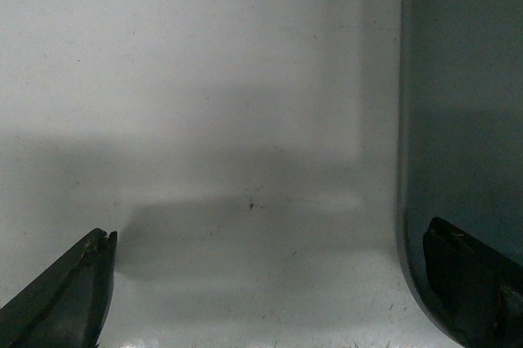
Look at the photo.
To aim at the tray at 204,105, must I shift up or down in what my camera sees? Up.
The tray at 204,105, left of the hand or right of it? Left.
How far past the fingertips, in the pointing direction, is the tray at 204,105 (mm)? 28 mm.
